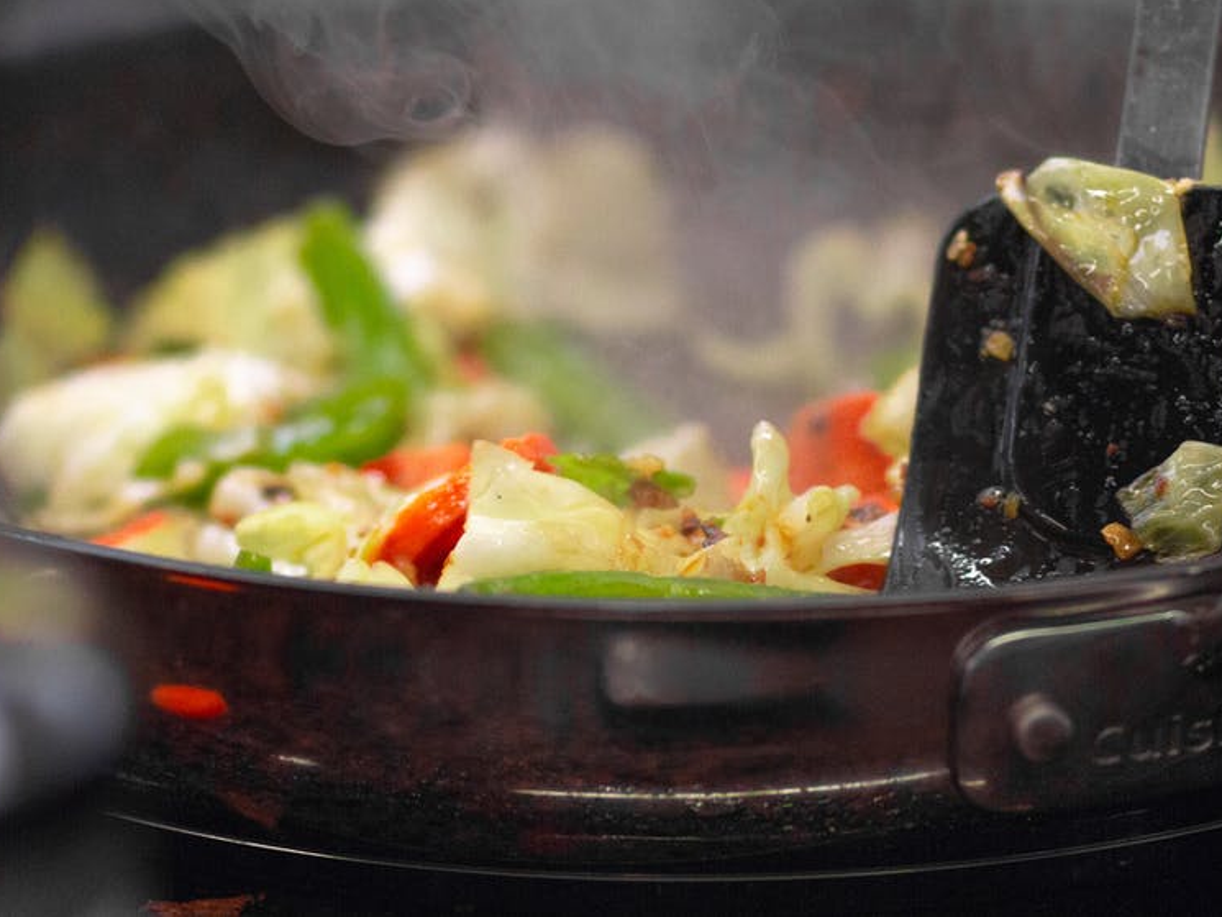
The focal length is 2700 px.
Tell which is farther away: the green vegetable piece seen at <622, 586> or point <435, 196>.
Point <435, 196>.
Tell which is farther away: the white cabbage leaf seen at <122, 424> or point <383, 181>.
Point <383, 181>.
Report the depth value at point <583, 752>. Report lengths in cm. A rough figure will do. Write numbers in words.
Forty-one centimetres.
If you measured straight from the white cabbage leaf seen at <122, 424> to point <492, 734> with a ruler, what would you get, in cm? A rough figure will do. Write numbers in words.
Twenty-two centimetres.
What's the camera's distance to point <492, 734>, in cm? A rough figure will do. Write numbers in words.
Forty-one centimetres.
what is distance between point <583, 752> and the green vegetable piece seen at <622, 586>
Report lengths in cm. A rough figure will do. Write numbers in words.
Four centimetres.
